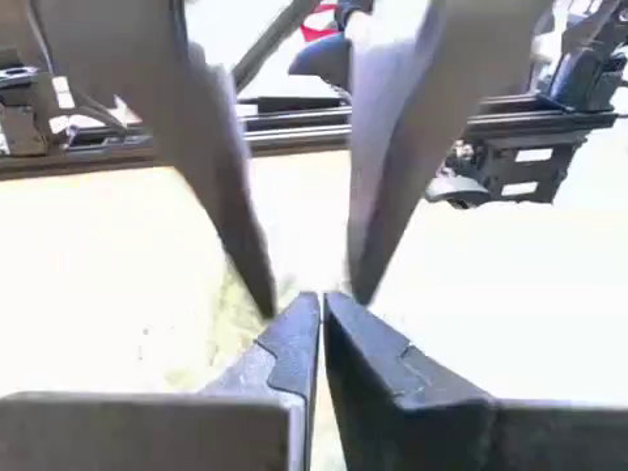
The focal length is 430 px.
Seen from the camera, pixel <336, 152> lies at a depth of 38.8 centimeters.
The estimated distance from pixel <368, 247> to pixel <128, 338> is 16.1 centimeters.
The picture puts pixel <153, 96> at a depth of 8.1 centimeters.
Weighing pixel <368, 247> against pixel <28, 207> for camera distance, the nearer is pixel <368, 247>.
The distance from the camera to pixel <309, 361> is 6.7 centimeters.
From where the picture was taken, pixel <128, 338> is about 21.2 centimeters away.
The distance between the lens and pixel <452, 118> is 9.4 centimeters.
